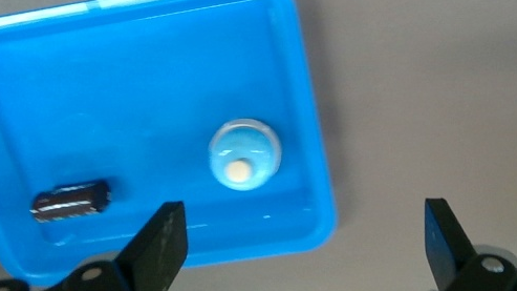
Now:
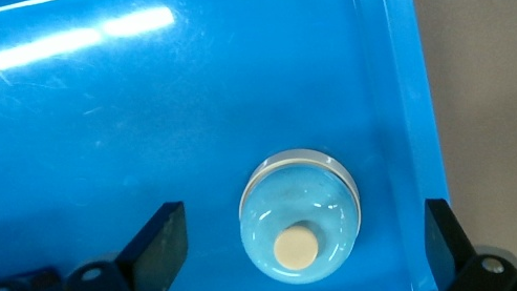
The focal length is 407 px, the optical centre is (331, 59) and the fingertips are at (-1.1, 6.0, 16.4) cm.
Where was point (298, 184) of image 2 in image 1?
[240, 139]
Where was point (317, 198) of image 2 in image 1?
[250, 146]
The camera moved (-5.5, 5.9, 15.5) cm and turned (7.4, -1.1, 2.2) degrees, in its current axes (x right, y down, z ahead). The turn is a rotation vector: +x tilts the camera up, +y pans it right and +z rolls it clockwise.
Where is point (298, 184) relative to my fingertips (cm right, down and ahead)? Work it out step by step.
In image 1: (240, 139)
Lens distortion: small
With the camera's turn undone = (240, 139) rotated by (-7.4, 1.1, -2.2) degrees = (249, 198)
Disparity in x = 249 - 298 = -49 px
Pixels from centre = 249 - 331 = -82 px
Depth = (focal length × move right - pixels from centre × move ahead) / disparity = (407 × (-5.5) - (-82) × 15.5) / (-49) = (-2238.5 - (-1271)) / (-49) = -967.5 / (-49) = 19.7 cm
Right of the camera = (x - centre x) × depth / focal length = (298 - 331) × 19.7 / 407 = -1.6 cm
Down from the camera = (y - centre y) × depth / focal length = (184 - 59) × 19.7 / 407 = 6.1 cm
Offset = (right, down, depth) - fingertips = (-1.6, 6.1, 19.7) - (-1.1, 6.0, 16.4) = (-0.5, 0.1, 3.3) cm
If I closed now, would that point be between the fingertips? no
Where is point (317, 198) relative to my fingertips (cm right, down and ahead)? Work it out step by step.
In image 1: (250, 146)
Lens distortion: small
With the camera's turn undone = (250, 146) rotated by (-7.4, 1.1, -2.2) degrees = (260, 205)
Disparity in x = 260 - 317 = -57 px
Pixels from centre = 260 - 331 = -71 px
Depth = (focal length × move right - pixels from centre × move ahead) / disparity = (407 × (-5.5) - (-71) × 15.5) / (-57) = (-2238.5 - (-1100.5)) / (-57) = -1138 / (-57) = 20.0 cm
Right of the camera = (x - centre x) × depth / focal length = (317 - 331) × 20.0 / 407 = -0.7 cm
Down from the camera = (y - centre y) × depth / focal length = (198 - 59) × 20.0 / 407 = 6.8 cm
Offset = (right, down, depth) - fingertips = (-0.7, 6.8, 20.0) - (-1.1, 6.0, 16.4) = (0.4, 0.8, 3.6) cm
If I closed now, would that point be between the fingertips? no
